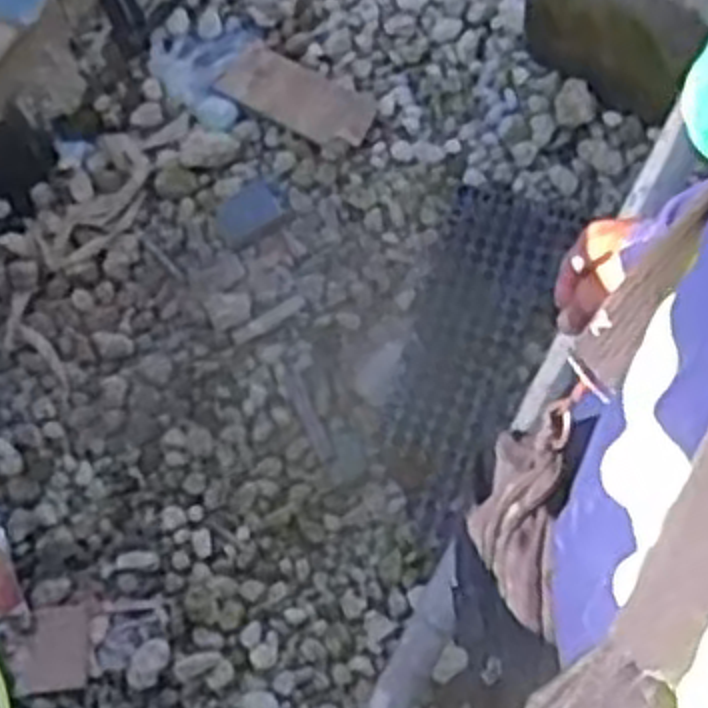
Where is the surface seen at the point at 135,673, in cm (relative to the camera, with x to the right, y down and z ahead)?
(-25.9, 38.1, 146.1)

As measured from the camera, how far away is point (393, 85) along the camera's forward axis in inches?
67.43

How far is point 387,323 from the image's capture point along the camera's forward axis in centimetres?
157.8

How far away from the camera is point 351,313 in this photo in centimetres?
159.6

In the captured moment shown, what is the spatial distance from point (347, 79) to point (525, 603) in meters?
1.26

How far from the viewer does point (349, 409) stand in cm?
155.9

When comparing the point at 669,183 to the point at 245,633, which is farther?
the point at 245,633

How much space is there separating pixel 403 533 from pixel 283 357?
0.28 metres

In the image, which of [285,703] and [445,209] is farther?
[445,209]

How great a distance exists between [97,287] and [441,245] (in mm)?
466

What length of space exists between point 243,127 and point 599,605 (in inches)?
53.13

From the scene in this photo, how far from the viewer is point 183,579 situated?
1.50 metres

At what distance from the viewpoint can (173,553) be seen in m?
1.52

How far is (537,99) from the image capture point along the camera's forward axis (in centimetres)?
166.1

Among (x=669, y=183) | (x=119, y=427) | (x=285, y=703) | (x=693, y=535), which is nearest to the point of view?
(x=693, y=535)

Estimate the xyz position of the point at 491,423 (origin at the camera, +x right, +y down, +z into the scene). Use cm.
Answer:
(17.4, 8.7, 150.2)

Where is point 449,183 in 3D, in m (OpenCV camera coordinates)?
(0.132, -0.236, 1.644)

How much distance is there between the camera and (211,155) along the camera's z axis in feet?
5.54

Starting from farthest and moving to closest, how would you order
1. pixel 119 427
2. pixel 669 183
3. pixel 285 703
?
pixel 119 427, pixel 285 703, pixel 669 183

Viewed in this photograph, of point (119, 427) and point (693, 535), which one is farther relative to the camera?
point (119, 427)

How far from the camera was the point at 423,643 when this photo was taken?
4.109 ft

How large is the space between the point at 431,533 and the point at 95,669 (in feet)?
1.42

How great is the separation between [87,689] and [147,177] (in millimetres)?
682
